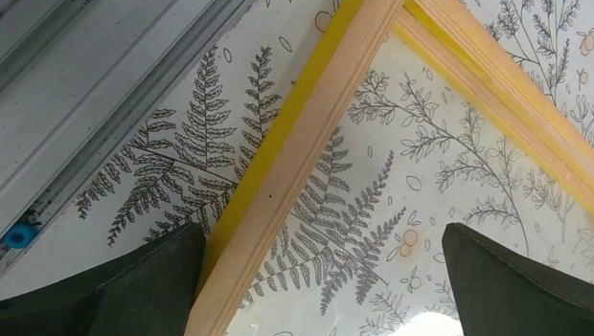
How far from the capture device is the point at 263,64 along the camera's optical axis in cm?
15.6

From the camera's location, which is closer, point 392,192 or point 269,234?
point 269,234

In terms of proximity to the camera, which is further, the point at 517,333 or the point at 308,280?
the point at 308,280

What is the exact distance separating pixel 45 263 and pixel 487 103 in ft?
0.648

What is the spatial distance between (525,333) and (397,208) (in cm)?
10.7

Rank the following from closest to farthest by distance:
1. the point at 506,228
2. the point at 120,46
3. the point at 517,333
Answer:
the point at 517,333, the point at 120,46, the point at 506,228

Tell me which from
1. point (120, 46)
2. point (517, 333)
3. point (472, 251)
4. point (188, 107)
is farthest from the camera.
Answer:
point (120, 46)

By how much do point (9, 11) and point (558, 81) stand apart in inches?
10.31

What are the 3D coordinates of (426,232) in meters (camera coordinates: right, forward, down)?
(0.064, 0.198, 0.032)

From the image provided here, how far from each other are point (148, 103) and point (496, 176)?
0.172 m

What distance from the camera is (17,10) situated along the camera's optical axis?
0.165 meters

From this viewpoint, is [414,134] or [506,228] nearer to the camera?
[414,134]

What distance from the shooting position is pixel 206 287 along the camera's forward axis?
0.147m

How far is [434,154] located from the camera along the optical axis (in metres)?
0.193

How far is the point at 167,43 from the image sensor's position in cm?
15.7

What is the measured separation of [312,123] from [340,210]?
43 mm

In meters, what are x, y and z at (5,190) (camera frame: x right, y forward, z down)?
(-0.099, 0.148, 0.008)

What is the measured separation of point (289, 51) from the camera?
0.159 metres

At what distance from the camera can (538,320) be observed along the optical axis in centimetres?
7.8

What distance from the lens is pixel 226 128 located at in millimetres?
154

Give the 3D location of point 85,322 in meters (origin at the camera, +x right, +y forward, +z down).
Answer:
(-0.039, 0.080, 0.029)

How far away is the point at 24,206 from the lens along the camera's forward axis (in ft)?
0.487
